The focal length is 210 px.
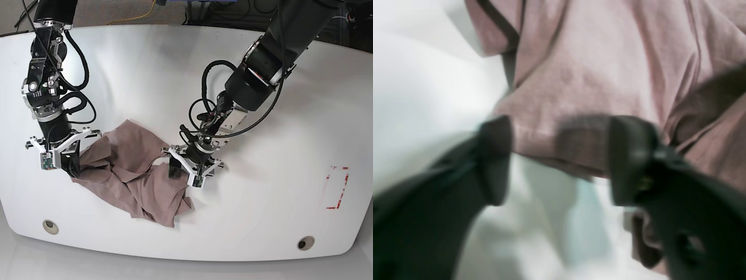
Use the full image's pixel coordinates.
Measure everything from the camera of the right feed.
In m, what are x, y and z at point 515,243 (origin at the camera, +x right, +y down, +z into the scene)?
(-0.022, 0.052, 0.107)

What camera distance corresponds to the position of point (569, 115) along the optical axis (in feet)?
0.380

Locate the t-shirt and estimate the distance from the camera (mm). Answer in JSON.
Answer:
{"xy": [608, 70], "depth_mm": 113}

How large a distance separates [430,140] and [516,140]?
4.7cm

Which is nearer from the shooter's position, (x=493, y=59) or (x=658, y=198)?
(x=658, y=198)

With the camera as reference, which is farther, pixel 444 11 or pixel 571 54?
pixel 444 11

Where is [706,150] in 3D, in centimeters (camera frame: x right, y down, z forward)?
(9.2, 0.6, 12.8)

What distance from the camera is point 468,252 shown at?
10.2 centimetres

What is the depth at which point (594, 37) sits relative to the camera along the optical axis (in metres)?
0.112

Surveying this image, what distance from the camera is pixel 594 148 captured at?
119 mm

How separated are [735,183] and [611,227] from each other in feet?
0.265

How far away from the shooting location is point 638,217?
0.121m

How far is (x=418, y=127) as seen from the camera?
0.120m

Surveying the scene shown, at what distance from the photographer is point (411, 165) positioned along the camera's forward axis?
112 mm

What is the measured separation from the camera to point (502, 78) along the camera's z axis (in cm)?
14.4

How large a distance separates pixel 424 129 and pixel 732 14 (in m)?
0.200

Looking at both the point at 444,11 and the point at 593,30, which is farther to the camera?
the point at 444,11

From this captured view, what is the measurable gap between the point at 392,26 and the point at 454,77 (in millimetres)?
53
